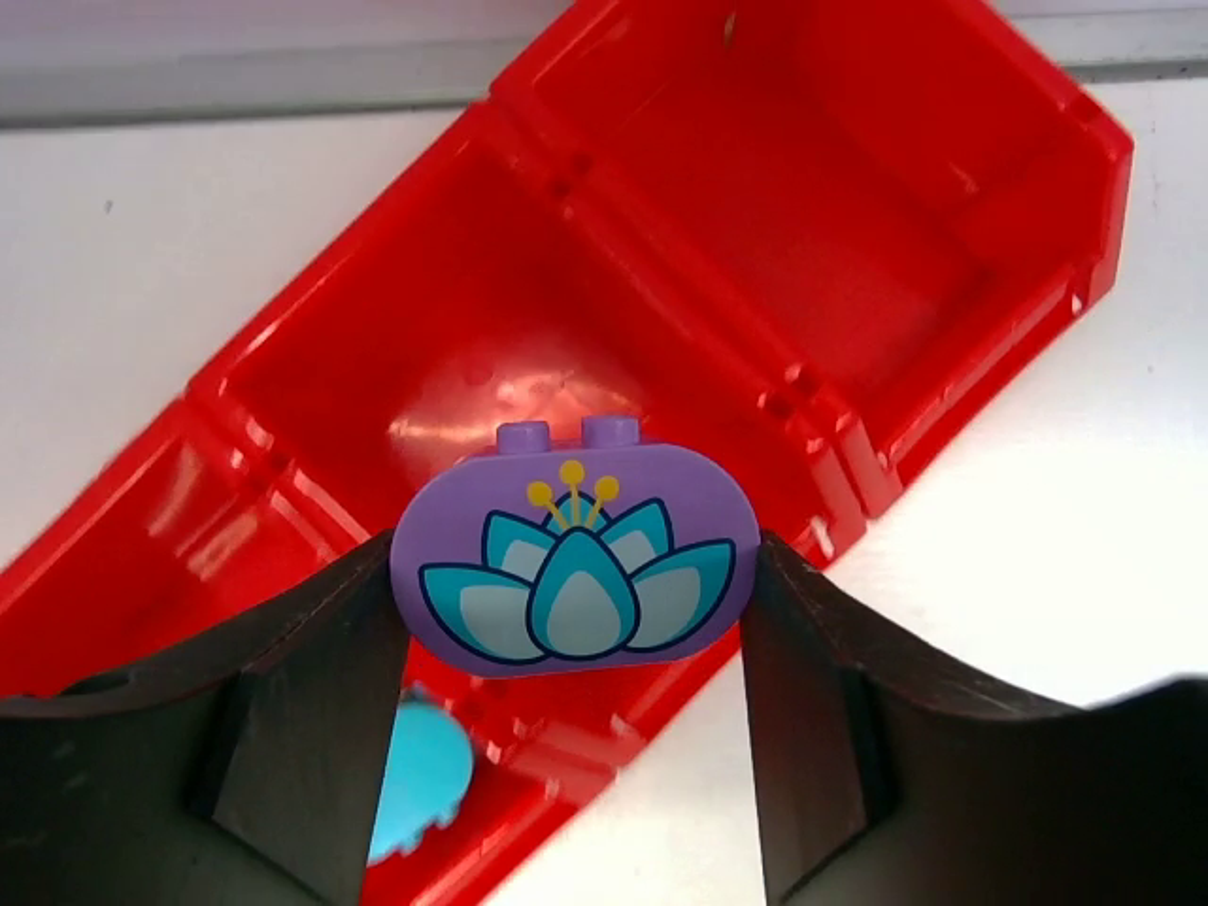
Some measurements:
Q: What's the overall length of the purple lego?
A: 6 centimetres.
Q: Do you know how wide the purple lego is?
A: 4 centimetres.
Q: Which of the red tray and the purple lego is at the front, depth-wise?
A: The purple lego.
